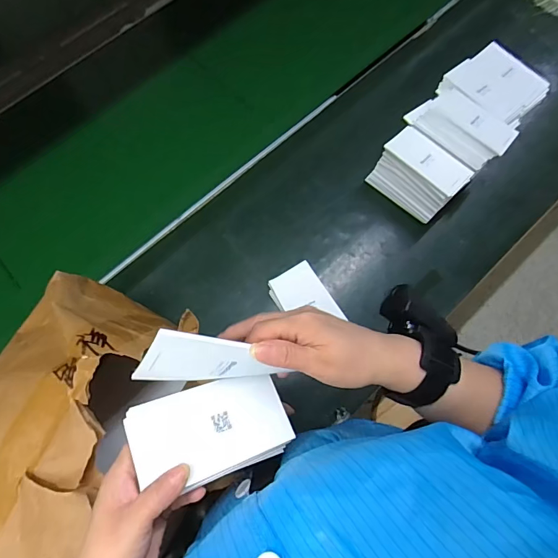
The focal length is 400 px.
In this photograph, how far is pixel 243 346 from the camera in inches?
11.15

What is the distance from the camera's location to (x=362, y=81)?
706 millimetres

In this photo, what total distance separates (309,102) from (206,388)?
571 mm

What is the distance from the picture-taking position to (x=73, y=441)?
1.181 feet

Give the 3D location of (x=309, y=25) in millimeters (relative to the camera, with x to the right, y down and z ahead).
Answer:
(59, -501, 789)

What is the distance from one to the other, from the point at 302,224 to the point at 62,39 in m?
0.601

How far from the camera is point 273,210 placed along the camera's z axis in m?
0.639

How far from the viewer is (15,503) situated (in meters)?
0.365

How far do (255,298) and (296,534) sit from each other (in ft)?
1.305

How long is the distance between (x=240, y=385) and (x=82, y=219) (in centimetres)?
48.2

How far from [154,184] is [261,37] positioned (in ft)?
1.249

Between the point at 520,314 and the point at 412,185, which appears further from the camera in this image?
the point at 520,314

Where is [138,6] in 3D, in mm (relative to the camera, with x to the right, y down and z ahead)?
(-279, -543, 795)

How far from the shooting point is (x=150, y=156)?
72.2 cm

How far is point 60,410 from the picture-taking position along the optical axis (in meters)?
0.373

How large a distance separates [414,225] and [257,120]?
0.339 meters

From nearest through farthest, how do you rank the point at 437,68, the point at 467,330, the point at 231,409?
1. the point at 231,409
2. the point at 437,68
3. the point at 467,330

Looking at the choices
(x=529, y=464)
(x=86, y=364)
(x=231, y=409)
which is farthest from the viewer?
(x=86, y=364)

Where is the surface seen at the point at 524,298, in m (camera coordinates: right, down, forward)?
(0.814, 0.065, 1.323)

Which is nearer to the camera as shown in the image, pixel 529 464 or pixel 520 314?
pixel 529 464

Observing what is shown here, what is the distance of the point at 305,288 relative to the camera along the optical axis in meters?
0.595

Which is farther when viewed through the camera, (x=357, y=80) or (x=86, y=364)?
(x=357, y=80)

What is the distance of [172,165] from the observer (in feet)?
2.327
